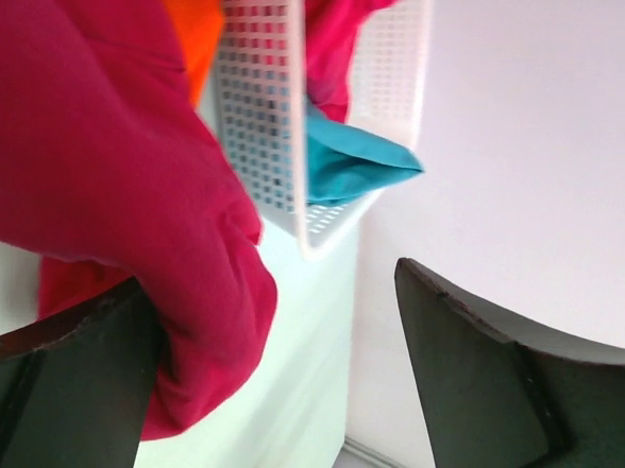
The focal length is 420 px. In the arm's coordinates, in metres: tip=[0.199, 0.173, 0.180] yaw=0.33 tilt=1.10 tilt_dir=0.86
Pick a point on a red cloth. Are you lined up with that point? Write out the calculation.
Red cloth: at (128, 203)
Where the gripper would land if lowered vertically: (24, 187)
Offset right in the picture ≈ -0.046 m (measured parallel to the ground, though from here the point appears right of the landing spot)
Offset up in the picture ≈ 0.037 m (measured parallel to the ground, though from here the point appears below the landing spot)
Picture right, in the arm's axes = (cos(yaw), sin(yaw)) = (cos(0.33), sin(0.33)) = (0.946, 0.324)
Picture up, in the arm's axes = (-sin(yaw), cos(yaw)) = (-0.324, 0.946)
Move = offset right * picture right + offset up * picture up = -0.046 * (0.946, 0.324) + 0.037 * (-0.324, 0.946) = (-0.056, 0.020) m
Goal = tip + move = (0.199, 0.173) + (-0.056, 0.020) = (0.143, 0.193) m
Distance to move = sqrt((-0.056)^2 + 0.020^2) = 0.059 m
Lined up (within 0.02 m)? 0.059 >= 0.02, so no
